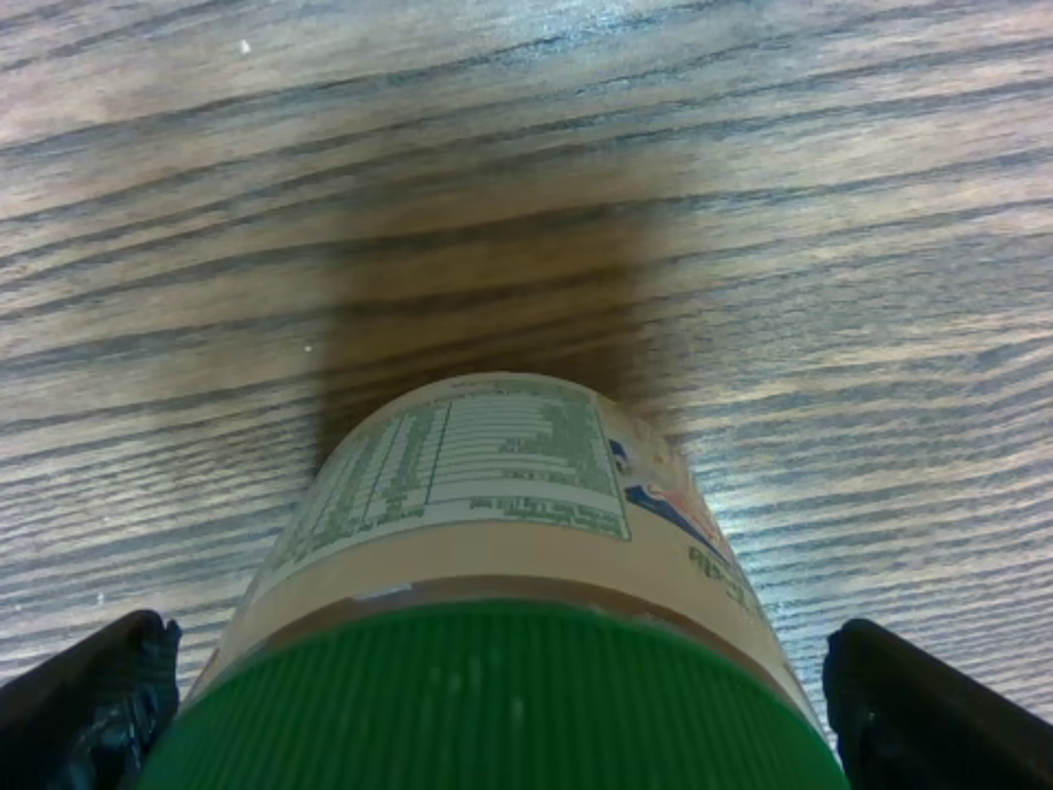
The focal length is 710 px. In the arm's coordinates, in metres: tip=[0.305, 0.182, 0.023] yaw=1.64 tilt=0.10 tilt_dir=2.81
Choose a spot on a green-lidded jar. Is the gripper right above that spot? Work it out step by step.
Green-lidded jar: at (499, 628)
Going straight down, the gripper lands at: (513, 533)
Gap right in the image ~ -0.002 m
Gap up in the image ~ 0.027 m, after correcting for the viewing angle (in raw pixels, the point is below the landing spot)
Image right, in the arm's axes = (cos(yaw), sin(yaw)) = (cos(1.64), sin(1.64)) = (-0.069, 0.998)
Image up, in the arm's axes = (-sin(yaw), cos(yaw)) = (-0.998, -0.069)
Move = gap right * image right + gap up * image up = -0.002 * (-0.069, 0.998) + 0.027 * (-0.998, -0.069) = (-0.027, -0.004) m
Goal = tip + move = (0.305, 0.182) + (-0.027, -0.004) = (0.278, 0.178) m
Distance to move = sqrt((-0.027)**2 + (-0.004)**2) = 0.027 m
Lined up (within 0.02 m)? 0.027 >= 0.02, so no
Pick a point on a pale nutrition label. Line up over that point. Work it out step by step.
Pale nutrition label: at (490, 453)
Going straight down, the gripper lands at: (513, 533)
Gap right in the image ~ -0.003 m
Gap up in the image ~ 0.030 m
Image right, in the arm's axes = (cos(yaw), sin(yaw)) = (cos(1.64), sin(1.64)) = (-0.069, 0.998)
Image up, in the arm's axes = (-sin(yaw), cos(yaw)) = (-0.998, -0.069)
Move = gap right * image right + gap up * image up = -0.003 * (-0.069, 0.998) + 0.030 * (-0.998, -0.069) = (-0.030, -0.005) m
Goal = tip + move = (0.305, 0.182) + (-0.030, -0.005) = (0.275, 0.177) m
Distance to move = sqrt((-0.030)**2 + (-0.005)**2) = 0.030 m
Lined up before the move (within 0.02 m)? 0.030 >= 0.02, so no
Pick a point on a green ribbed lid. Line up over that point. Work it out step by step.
Green ribbed lid: at (474, 694)
Going straight down, the gripper lands at: (513, 533)
Gap right in the image ~ -0.004 m
Gap up in the image ~ 0.026 m, after correcting for the viewing angle (in raw pixels, the point is below the landing spot)
Image right, in the arm's axes = (cos(yaw), sin(yaw)) = (cos(1.64), sin(1.64)) = (-0.069, 0.998)
Image up, in the arm's axes = (-sin(yaw), cos(yaw)) = (-0.998, -0.069)
Move = gap right * image right + gap up * image up = -0.004 * (-0.069, 0.998) + 0.026 * (-0.998, -0.069) = (-0.026, -0.006) m
Goal = tip + move = (0.305, 0.182) + (-0.026, -0.006) = (0.279, 0.176) m
Distance to move = sqrt((-0.026)**2 + (-0.006)**2) = 0.027 m
Lined up before the move (within 0.02 m)? 0.027 >= 0.02, so no
